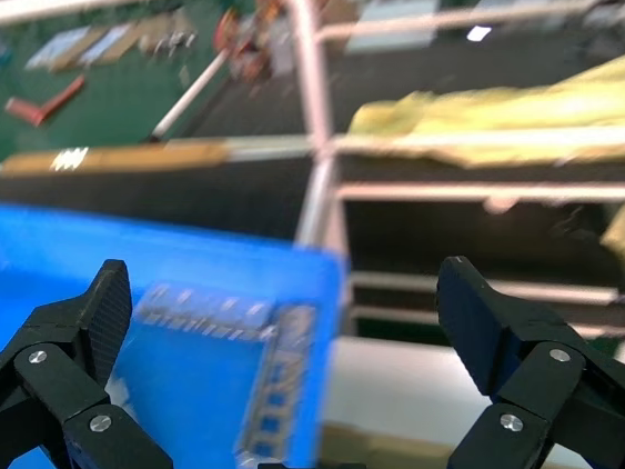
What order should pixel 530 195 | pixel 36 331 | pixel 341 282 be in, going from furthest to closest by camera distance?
1. pixel 530 195
2. pixel 341 282
3. pixel 36 331

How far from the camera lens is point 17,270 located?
463 millimetres

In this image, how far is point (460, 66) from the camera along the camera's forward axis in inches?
53.84

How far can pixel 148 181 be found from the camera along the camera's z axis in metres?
0.620

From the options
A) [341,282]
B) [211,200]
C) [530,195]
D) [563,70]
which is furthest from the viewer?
[563,70]

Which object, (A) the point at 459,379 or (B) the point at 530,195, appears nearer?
(A) the point at 459,379

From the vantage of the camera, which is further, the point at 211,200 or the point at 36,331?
the point at 211,200

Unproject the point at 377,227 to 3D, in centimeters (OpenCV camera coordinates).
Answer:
(17.2, -1.8, 133.9)

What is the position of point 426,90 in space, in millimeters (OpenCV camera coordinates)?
(281, -360, 1263)

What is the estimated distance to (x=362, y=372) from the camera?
634mm

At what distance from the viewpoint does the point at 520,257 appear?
1242 mm

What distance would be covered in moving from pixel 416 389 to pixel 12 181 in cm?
60.9

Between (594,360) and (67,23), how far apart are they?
4797 mm

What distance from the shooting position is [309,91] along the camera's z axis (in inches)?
23.16

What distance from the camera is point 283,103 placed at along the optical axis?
4.356 ft

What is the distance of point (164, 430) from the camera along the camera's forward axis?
1.135 ft

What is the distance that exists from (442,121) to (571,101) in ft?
0.751

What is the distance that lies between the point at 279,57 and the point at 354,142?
61.4 centimetres

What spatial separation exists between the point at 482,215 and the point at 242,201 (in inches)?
36.72

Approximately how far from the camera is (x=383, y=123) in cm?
107.9

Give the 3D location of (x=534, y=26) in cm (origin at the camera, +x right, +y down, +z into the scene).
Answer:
(63.2, -59.9, 148.9)

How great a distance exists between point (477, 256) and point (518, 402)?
3.980 feet

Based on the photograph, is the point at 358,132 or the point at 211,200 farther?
the point at 358,132
